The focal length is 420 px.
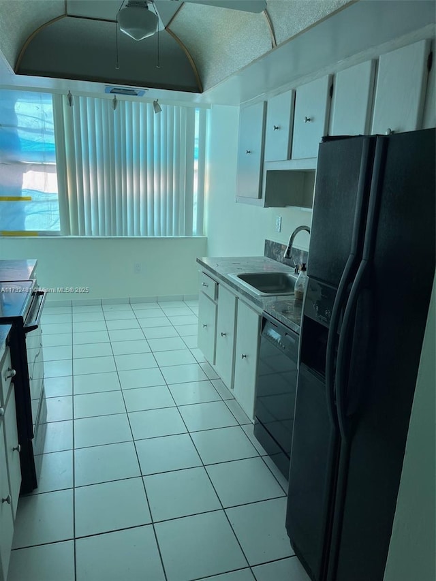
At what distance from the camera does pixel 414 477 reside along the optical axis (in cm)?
93

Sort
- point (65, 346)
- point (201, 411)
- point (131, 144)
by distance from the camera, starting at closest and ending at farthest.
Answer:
point (201, 411), point (65, 346), point (131, 144)

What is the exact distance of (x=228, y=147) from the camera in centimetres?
451

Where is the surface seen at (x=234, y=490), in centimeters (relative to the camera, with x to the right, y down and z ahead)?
(9, 102, 215)

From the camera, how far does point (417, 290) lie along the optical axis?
3.68 feet

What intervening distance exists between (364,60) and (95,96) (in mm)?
3322

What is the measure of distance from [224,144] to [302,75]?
2.19 m

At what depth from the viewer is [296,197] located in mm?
3105

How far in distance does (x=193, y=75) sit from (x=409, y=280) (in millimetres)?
2815

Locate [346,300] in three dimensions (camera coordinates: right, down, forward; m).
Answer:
(0.41, 0.03, 1.35)

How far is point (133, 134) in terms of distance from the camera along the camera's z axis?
193 inches

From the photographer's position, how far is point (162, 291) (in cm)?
542

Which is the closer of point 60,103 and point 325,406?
point 325,406

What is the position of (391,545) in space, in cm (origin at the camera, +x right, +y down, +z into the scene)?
(41, 61, 100)

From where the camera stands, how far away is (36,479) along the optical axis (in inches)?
82.2

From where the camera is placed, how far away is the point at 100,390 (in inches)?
123

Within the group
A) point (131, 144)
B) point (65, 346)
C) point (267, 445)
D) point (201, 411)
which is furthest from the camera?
point (131, 144)

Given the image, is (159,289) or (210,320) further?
(159,289)

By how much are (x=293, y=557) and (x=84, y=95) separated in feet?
14.9

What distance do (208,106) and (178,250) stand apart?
1.77 m

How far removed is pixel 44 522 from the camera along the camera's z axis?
74.9 inches

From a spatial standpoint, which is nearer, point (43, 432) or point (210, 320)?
point (43, 432)

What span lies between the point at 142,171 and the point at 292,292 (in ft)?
9.78
